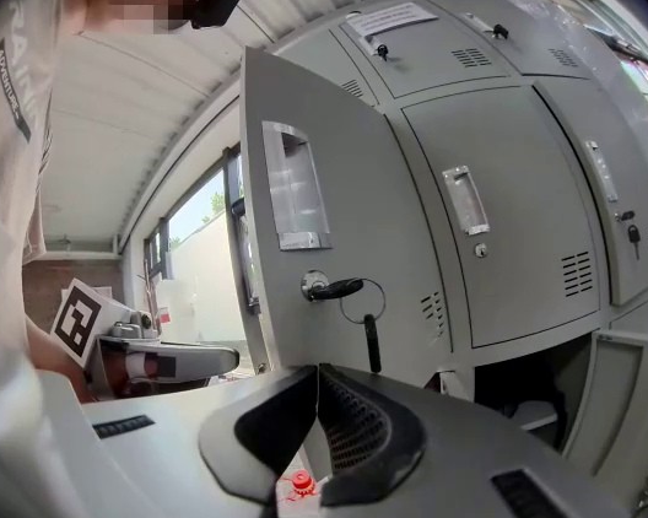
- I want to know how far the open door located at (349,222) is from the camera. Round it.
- Approx. 15 centimeters.
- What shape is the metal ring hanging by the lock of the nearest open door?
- Round, like a loop
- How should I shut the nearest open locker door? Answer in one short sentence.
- Push it gently by its flat front until it closes, keeping clear of the hanging key.
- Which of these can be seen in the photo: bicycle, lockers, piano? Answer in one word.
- Lockers
